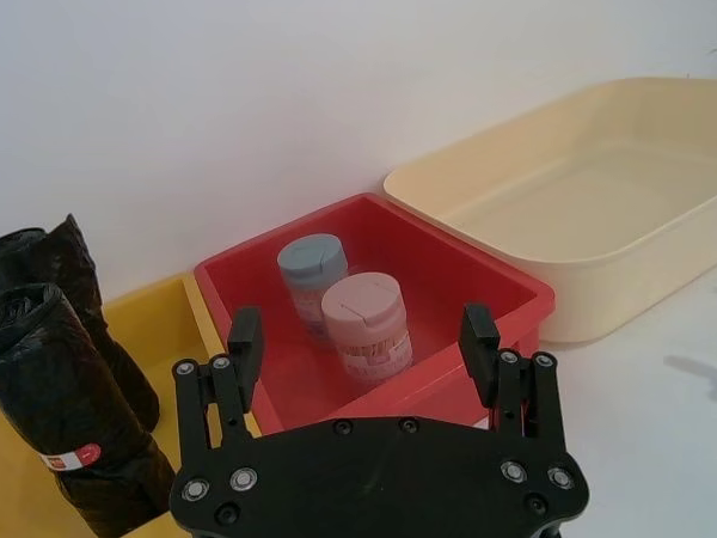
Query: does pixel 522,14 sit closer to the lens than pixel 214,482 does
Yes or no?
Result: no
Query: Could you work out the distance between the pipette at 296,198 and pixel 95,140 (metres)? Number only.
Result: can't see any pipette
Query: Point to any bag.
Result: 73,390
